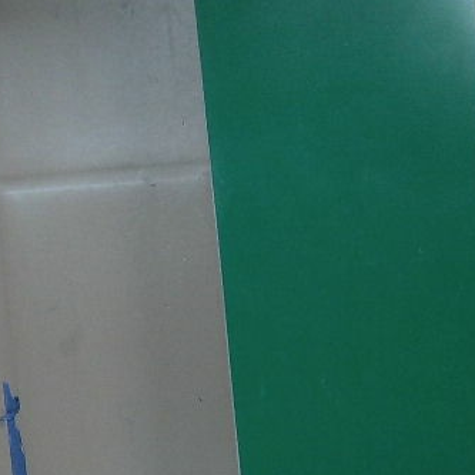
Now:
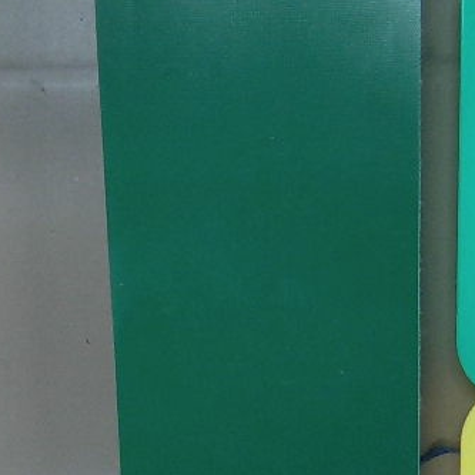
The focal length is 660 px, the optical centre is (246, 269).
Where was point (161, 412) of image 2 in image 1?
[277, 463]
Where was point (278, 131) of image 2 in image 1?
[366, 217]
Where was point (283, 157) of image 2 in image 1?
[371, 239]
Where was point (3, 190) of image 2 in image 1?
[123, 272]
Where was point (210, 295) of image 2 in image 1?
[314, 360]
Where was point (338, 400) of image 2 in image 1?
[432, 446]
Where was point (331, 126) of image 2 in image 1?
[412, 210]
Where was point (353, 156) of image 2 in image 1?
[432, 234]
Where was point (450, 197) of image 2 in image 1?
out of view
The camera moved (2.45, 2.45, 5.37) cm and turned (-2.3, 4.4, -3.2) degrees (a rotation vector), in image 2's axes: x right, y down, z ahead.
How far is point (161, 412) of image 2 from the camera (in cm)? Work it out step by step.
In image 1: (277, 463)
Lens distortion: small
Without the rotation = (277, 463) rotated by (2.3, -4.4, 3.2) degrees = (216, 435)
Shift in x = 216 − 161 = 55 px
Pixels from centre = 216 − 246 = -30 px
Depth = (focal length × move right − pixels from centre × move ahead) / shift = (660 × 2.45 − (-30) × 5.37) / 55 = (1617 − (-161.1)) / 55 = 1778.1 / 55 = 32.3 cm
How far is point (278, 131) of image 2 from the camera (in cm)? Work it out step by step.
In image 1: (366, 217)
Lens distortion: small
Without the rotation = (366, 217) rotated by (2.3, -4.4, 3.2) degrees = (318, 196)
Shift in y = 196 − 131 = 65 px
Pixels from centre = 196 − 269 = -73 px
Depth = (focal length × move down − pixels from centre × move ahead) / shift = (660 × 2.45 − (-73) × 5.37) / 65 = (1617 − (-392.01)) / 65 = 2009.01 / 65 = 30.9 cm
